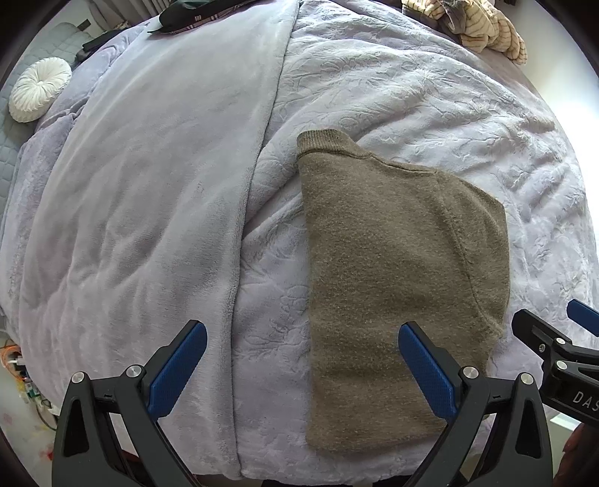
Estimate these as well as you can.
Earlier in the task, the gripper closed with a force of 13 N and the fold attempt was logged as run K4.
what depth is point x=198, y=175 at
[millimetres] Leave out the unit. 244
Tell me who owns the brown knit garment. I can't tell who owns it from the photo.
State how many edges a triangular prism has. Nine edges
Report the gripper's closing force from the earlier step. 13 N
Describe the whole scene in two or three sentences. A brown folded knit garment lies on a pale grey-lilac blanket, seen from above. Black grippers with blue pads reach in from the bottom and right edges. A round white cushion is at the upper left, and a striped beige cloth is at the upper right.
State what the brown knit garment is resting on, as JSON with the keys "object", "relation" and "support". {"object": "brown knit garment", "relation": "on", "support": "pale grey-lilac blanket"}
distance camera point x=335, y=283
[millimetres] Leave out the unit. 191
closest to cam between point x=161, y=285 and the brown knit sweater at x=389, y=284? brown knit sweater at x=389, y=284
